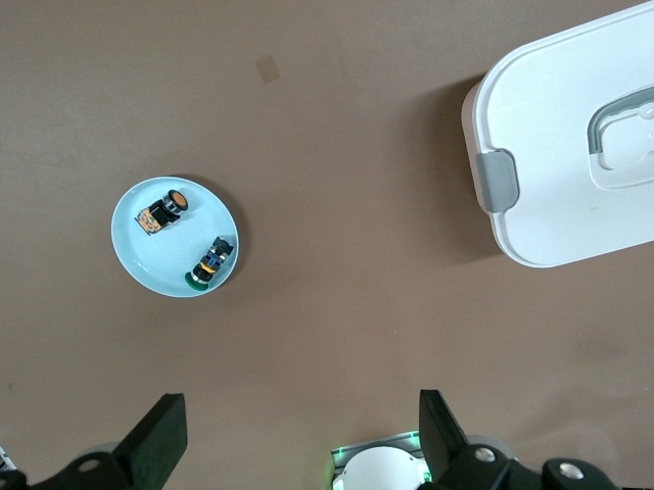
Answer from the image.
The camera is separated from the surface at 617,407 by 69.7 cm.
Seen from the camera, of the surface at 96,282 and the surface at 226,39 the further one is the surface at 96,282.
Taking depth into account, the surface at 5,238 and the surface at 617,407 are 105.0 cm apart.
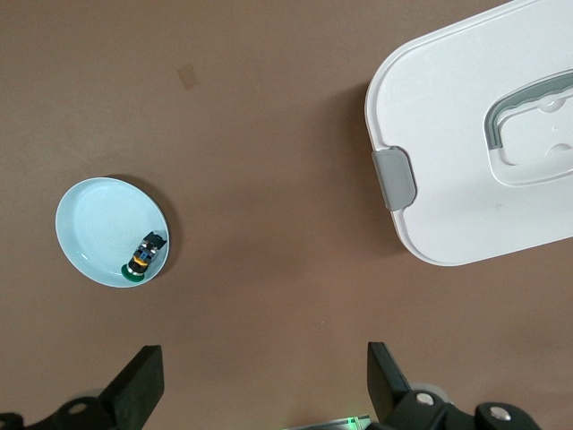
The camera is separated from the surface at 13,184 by 55.3 cm.
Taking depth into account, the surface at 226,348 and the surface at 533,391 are 53.8 cm apart.
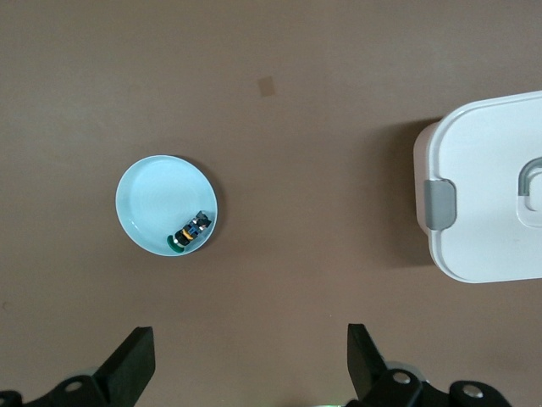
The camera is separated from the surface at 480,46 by 50.3 cm.
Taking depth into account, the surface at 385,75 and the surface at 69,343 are 80.8 cm apart.
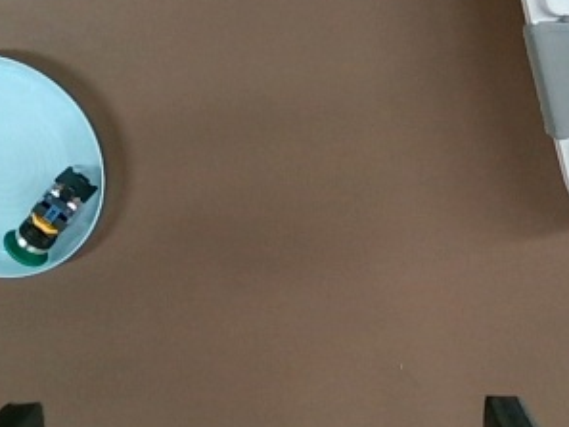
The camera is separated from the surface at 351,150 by 57.2 cm.
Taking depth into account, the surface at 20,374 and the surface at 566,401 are 47.0 cm apart.
